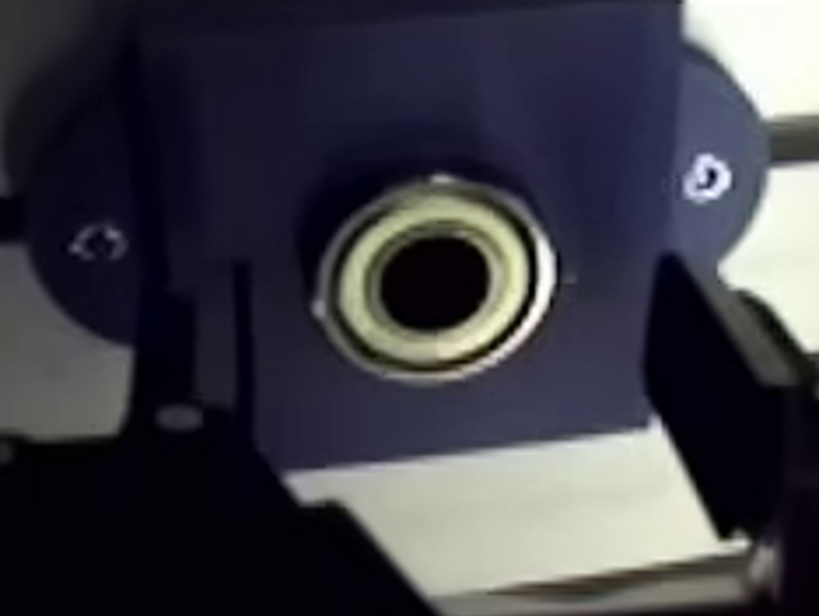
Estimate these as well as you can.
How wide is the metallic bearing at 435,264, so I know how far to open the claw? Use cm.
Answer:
3.3 centimetres.
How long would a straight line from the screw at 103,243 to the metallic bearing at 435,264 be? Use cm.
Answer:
5.2 centimetres.
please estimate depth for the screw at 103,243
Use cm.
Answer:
20.8 centimetres.
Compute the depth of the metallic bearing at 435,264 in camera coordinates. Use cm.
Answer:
18.9 centimetres.
